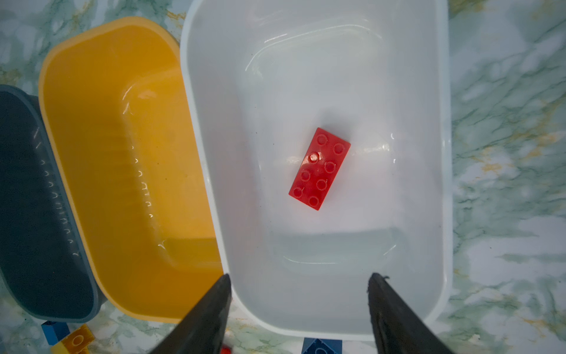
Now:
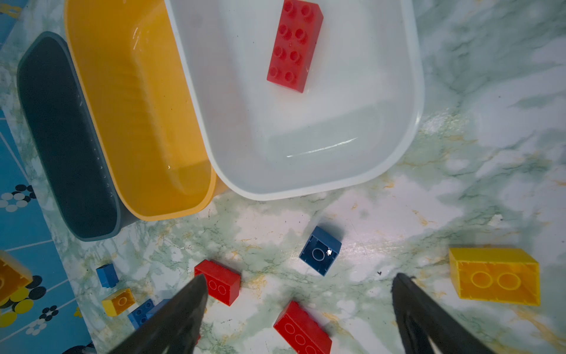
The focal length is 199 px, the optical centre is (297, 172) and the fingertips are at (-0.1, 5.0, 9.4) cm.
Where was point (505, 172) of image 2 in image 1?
[486, 304]
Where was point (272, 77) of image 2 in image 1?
[296, 196]
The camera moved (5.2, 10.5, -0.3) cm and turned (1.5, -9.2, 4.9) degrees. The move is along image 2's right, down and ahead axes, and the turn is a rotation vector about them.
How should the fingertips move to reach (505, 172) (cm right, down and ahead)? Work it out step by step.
In image 1: (486, 304)
Lens distortion: small
Corrected for the turn = (486, 304) rotated by (-1.5, 9.2, -4.9) degrees = (578, 318)
Shift in y = 318 − 172 = 146 px
Pixels from centre = 318 − 172 = 146 px
Depth = (focal length × move down − pixels from centre × move ahead) / shift = (199 × 10.5 − 146 × (-0.3)) / 146 = (2089.5 − (-43.8)) / 146 = 2133.3 / 146 = 14.6 cm
Right of the camera = (x − centre x) × depth / focal length = (505 − 297) × 14.6 / 199 = 15.3 cm
Down from the camera = (y − centre y) × depth / focal length = (172 − 172) × 14.6 / 199 = 0.0 cm
From the fingertips = (right, down, depth) − fingertips = (15.3, 0.0, 14.6) − (-0.1, 5.0, 9.4) = (15.4, -5.0, 5.2) cm
Would closing now pinch that exact spot? no
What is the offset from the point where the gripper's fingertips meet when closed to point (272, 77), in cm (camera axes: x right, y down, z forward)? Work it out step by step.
In image 1: (296, 196)
Lens distortion: small
Corrected for the turn = (296, 196) rotated by (-1.5, 9.2, -4.9) degrees = (331, 200)
Shift in y = 200 − 77 = 123 px
Pixels from centre = 200 − 172 = 28 px
Depth = (focal length × move down − pixels from centre × move ahead) / shift = (199 × 10.5 − 28 × (-0.3)) / 123 = (2089.5 − (-8.4)) / 123 = 2097.9 / 123 = 17.1 cm
Right of the camera ≈ -2.1 cm
Down from the camera ≈ -7.7 cm
From the fingertips = (right, down, depth) − fingertips = (-2.1, -7.7, 17.1) − (-0.1, 5.0, 9.4) = (-2.0, -12.7, 7.7) cm
Would closing now pinch that exact spot? no
